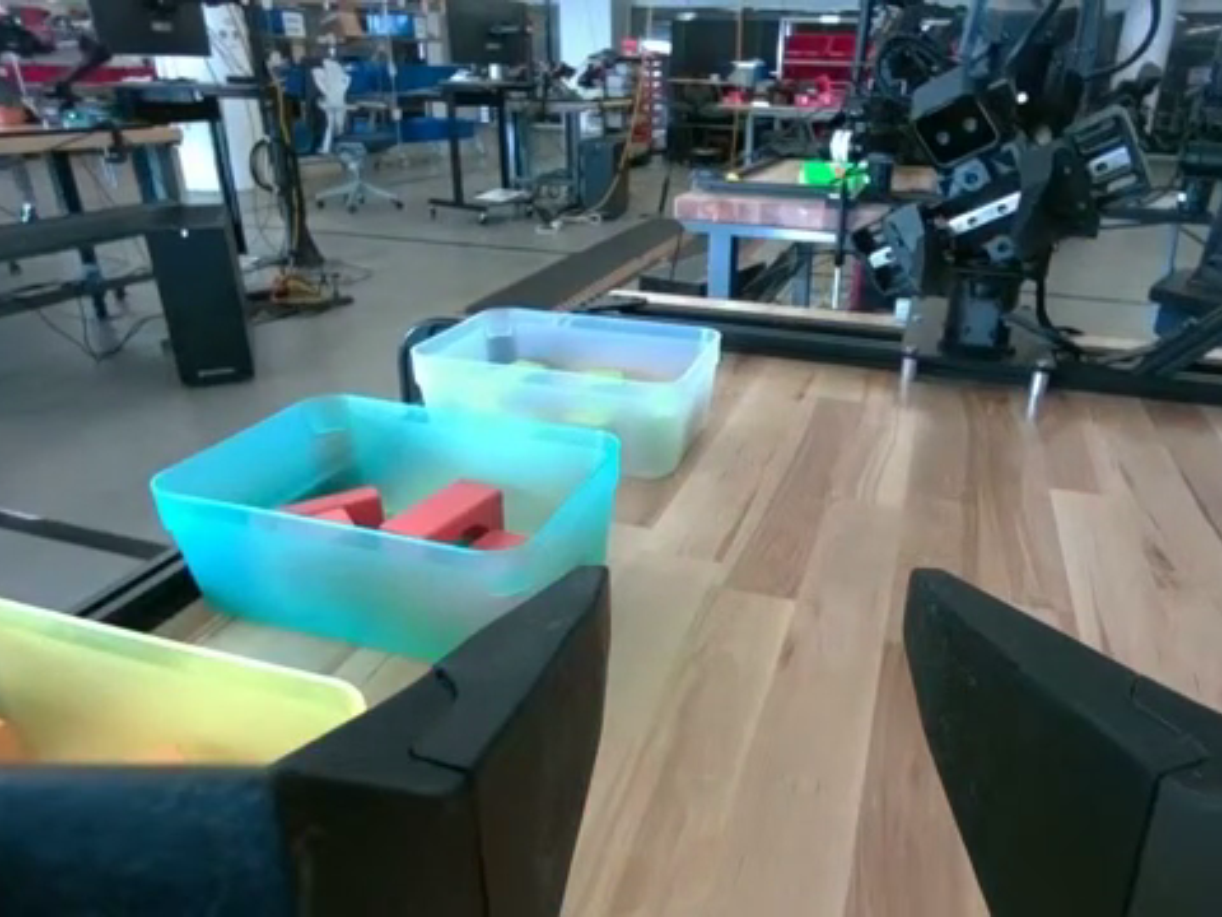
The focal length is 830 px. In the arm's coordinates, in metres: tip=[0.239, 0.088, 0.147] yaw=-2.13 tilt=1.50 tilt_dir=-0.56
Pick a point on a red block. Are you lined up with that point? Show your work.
Red block: pixel (456, 513)
Spot straight below the gripper: below the image
Error right in the image: about -0.131 m
Error up in the image: about 0.272 m
Image right, in the arm's axes = (cos(yaw), sin(yaw)) = (cos(-2.13), sin(-2.13)) = (-0.531, -0.848)
Image up, in the arm's axes = (-sin(yaw), cos(yaw)) = (0.848, -0.531)
Move = error right * image right + error up * image up = -0.131 * (-0.531, -0.848) + 0.272 * (0.848, -0.531) = (0.300, -0.033) m
Target = tip + move = (0.239, 0.088) + (0.300, -0.033) = (0.539, 0.055) m
Length of the move = sqrt(0.300^2 + (-0.033)^2) = 0.302 m
Lined up (within 0.02 m)? 0.302 >= 0.02, so no
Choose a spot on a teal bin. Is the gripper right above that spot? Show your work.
Teal bin: pixel (395, 594)
Spot straight below the gripper: below the image
Error right in the image: about -0.133 m
Error up in the image: about 0.193 m
Image right, in the arm's axes = (cos(yaw), sin(yaw)) = (cos(-2.13), sin(-2.13)) = (-0.531, -0.848)
Image up, in the arm's axes = (-sin(yaw), cos(yaw)) = (0.848, -0.531)
Move = error right * image right + error up * image up = -0.133 * (-0.531, -0.848) + 0.193 * (0.848, -0.531) = (0.234, 0.010) m
Target = tip + move = (0.239, 0.088) + (0.234, 0.010) = (0.473, 0.098) m
Length of the move = sqrt(0.234^2 + 0.010^2) = 0.234 m
Lined up (within 0.02 m)? 0.234 >= 0.02, so no
